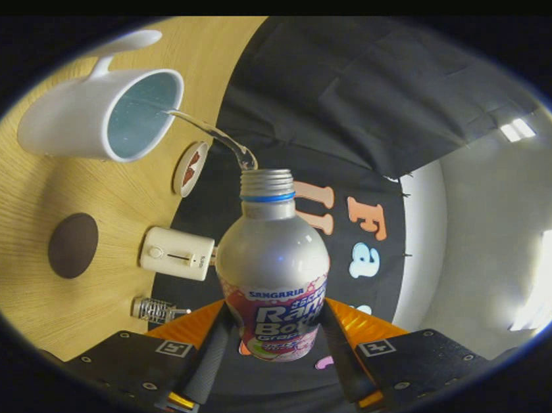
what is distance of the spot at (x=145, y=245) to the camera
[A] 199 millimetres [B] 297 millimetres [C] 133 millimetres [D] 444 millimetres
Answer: D
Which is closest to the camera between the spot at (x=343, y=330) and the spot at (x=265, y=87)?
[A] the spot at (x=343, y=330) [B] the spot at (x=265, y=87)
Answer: A
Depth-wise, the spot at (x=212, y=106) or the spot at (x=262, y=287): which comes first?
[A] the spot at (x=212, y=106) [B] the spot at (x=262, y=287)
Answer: B
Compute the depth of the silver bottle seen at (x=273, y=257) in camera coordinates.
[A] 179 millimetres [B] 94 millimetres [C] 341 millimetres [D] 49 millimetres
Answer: B
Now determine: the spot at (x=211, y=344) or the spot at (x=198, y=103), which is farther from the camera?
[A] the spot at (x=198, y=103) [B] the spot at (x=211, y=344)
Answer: A
